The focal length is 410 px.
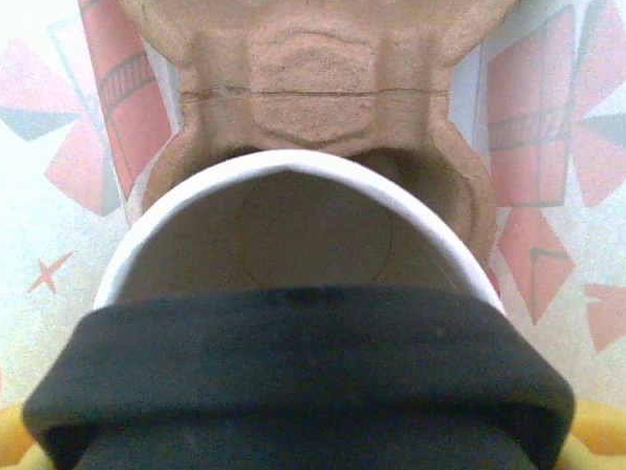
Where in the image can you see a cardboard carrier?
[316, 82]

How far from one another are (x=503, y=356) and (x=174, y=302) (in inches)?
1.97

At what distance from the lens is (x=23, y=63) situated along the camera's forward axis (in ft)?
0.464

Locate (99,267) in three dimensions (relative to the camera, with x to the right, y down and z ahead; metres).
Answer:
(-0.089, 0.014, 0.172)

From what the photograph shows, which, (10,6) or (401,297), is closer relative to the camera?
(401,297)

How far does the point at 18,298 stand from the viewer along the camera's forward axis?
179 mm

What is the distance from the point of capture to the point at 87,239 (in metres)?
0.168

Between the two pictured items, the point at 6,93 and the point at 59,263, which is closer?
the point at 6,93

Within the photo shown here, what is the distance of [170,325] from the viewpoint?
6.2 centimetres

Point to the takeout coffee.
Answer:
[290,411]

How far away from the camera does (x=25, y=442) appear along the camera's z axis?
6.7 centimetres

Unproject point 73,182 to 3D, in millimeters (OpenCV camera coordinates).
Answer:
(-92, -20, 158)

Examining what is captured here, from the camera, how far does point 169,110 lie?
0.146 metres

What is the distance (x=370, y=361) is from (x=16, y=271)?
0.179m

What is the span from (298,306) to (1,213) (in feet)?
0.529

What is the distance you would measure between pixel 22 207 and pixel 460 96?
17.1 cm

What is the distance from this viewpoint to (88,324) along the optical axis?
0.210 feet

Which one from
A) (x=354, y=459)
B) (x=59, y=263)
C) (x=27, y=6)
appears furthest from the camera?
(x=59, y=263)

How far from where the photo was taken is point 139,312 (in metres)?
0.064
